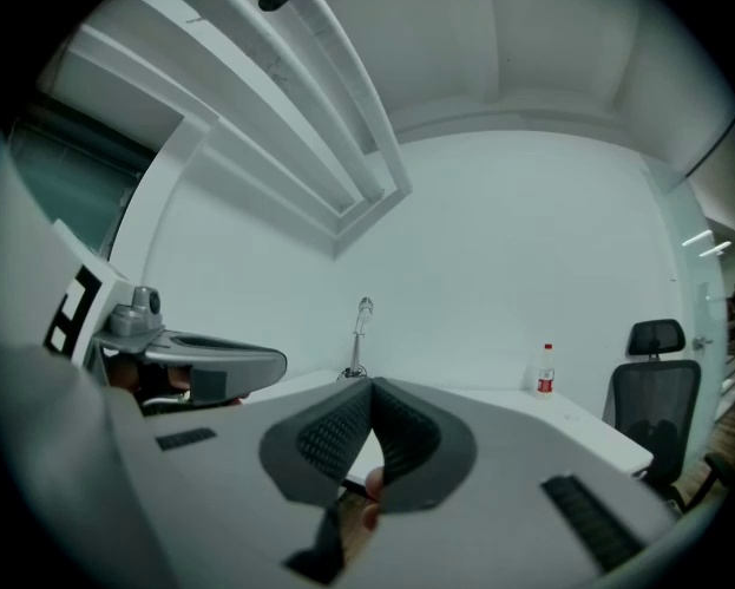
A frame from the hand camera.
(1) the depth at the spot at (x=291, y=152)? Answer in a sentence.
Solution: The distance from the camera to the spot at (x=291, y=152) is 77.3cm.
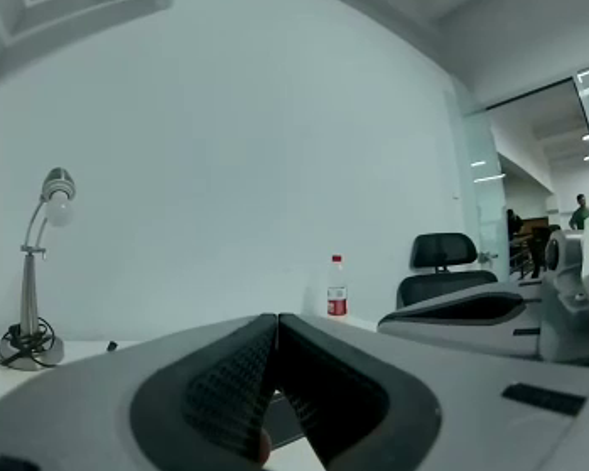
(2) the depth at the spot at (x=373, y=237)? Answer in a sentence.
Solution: The distance from the camera to the spot at (x=373, y=237) is 111.9cm.
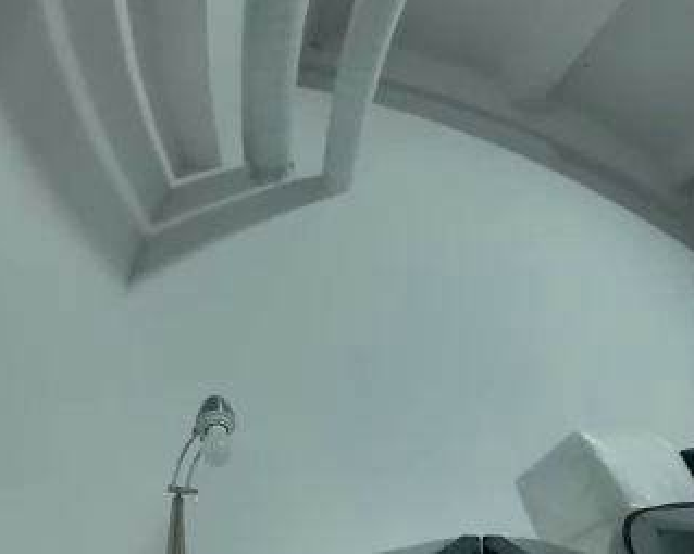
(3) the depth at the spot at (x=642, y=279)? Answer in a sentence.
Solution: The distance from the camera to the spot at (x=642, y=279) is 115.6cm.
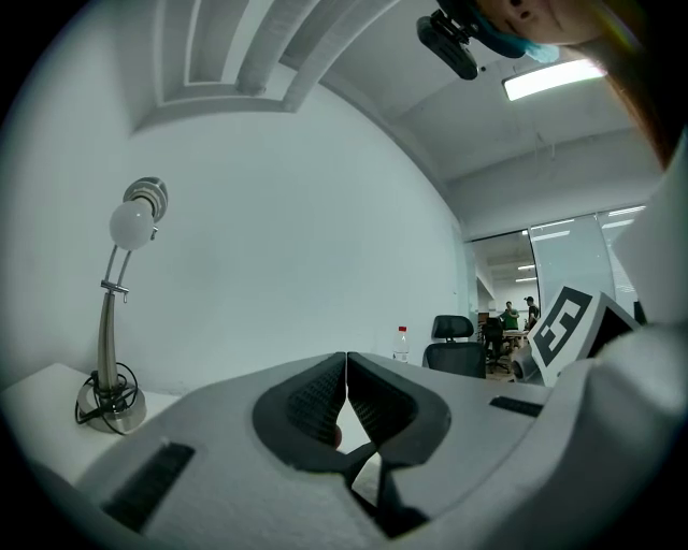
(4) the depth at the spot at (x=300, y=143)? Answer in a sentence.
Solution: The distance from the camera to the spot at (x=300, y=143) is 56.3cm.
